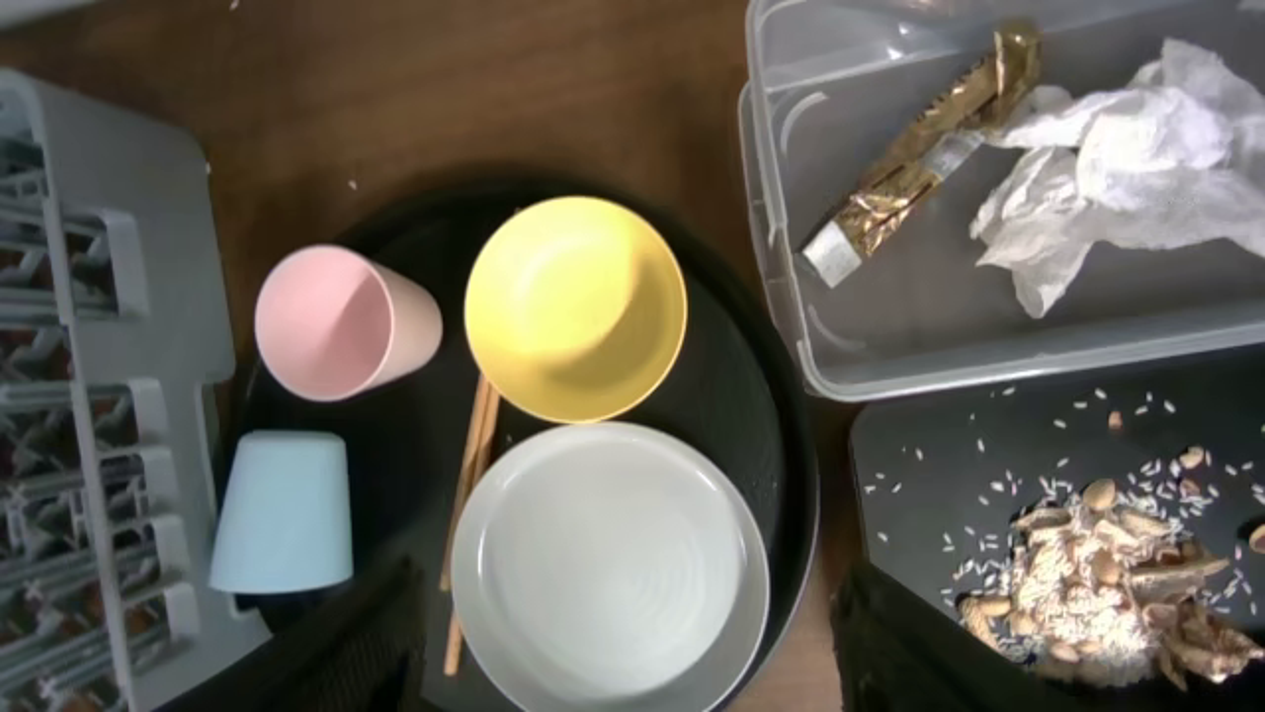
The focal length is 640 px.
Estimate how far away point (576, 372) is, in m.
0.38
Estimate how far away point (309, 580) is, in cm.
35.7
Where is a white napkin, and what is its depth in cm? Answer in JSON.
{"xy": [1139, 171], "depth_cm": 31.6}
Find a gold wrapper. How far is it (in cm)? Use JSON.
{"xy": [937, 141], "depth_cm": 34.1}
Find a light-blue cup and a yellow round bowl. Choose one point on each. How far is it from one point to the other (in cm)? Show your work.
Light-blue cup: at (283, 540), depth ≈ 35.3 cm
Yellow round bowl: at (578, 283), depth ≈ 38.2 cm
Difference in the image plane ≈ 21.7 cm
Depth difference = 38.2 - 35.3 = 2.9 cm
Total distance = √(difference in the image plane² + depth difference²) = √(21.7² + 2.9²) = 21.9 cm
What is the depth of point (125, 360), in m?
0.35
